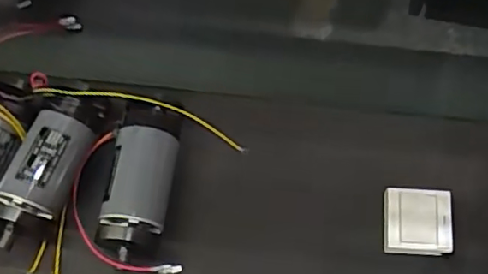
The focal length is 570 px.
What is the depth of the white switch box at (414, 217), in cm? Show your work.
Endpoints: (383, 221), (452, 221)
True size ≈ 9.4 cm
Size in pixels = 452 - 383 = 69 px
Distance = focal length * true size / size in pixels = 570 * 9.4 / 69 = 77.7 cm
